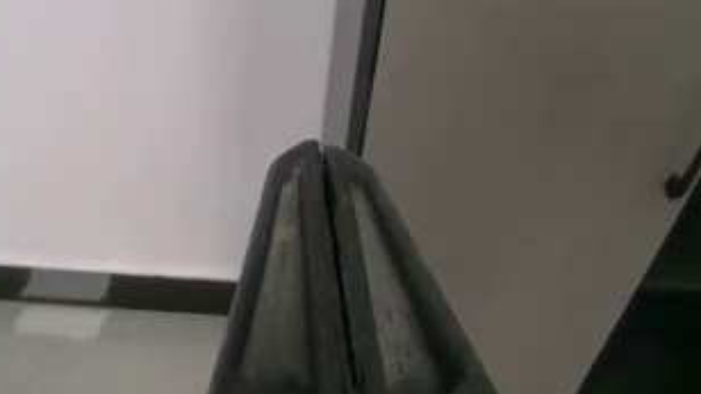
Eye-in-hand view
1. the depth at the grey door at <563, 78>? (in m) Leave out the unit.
0.368
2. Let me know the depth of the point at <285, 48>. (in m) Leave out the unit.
0.581
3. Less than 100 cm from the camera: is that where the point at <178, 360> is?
yes
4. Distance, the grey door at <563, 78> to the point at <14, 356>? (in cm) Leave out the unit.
60.5
